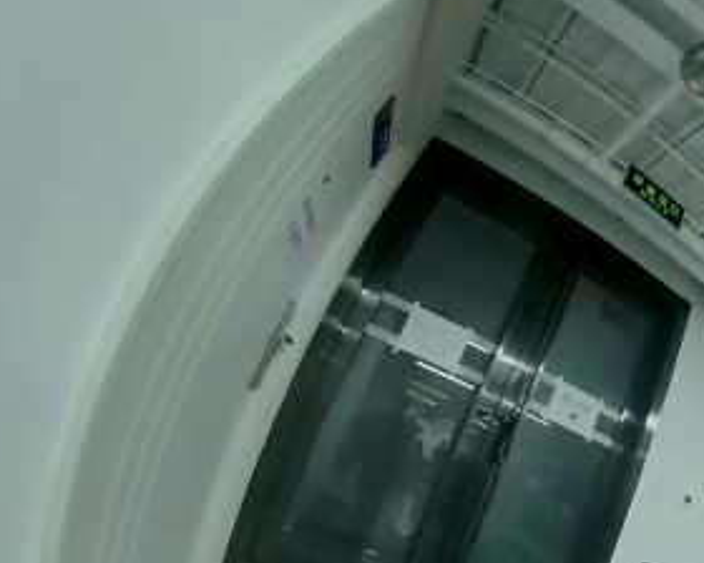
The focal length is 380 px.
Does the gap between the lens and the handle near 272,345 exceed 2.9 meters?
No.

How far does the camera sit from pixel 695,287? Use meters. Leave out the unit.
1.79

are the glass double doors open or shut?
the glass double doors are shut.

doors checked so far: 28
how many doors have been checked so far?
28 doors have been checked so far.

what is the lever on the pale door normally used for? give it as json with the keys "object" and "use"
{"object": "door handle", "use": "opening and closing the door"}

How distant is pixel 290,486 from the handle near 272,345? Use meters. Leave out the unit.
0.72

Give the depth of pixel 290,486 relative to the camera. Use meters. Leave out the unit.
1.63

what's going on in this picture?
it's a tilted view of an indoor hallway with a pale door on the left, dark-framed glass double doors with papers stuck on them, and a lit green sign up near the ceiling.

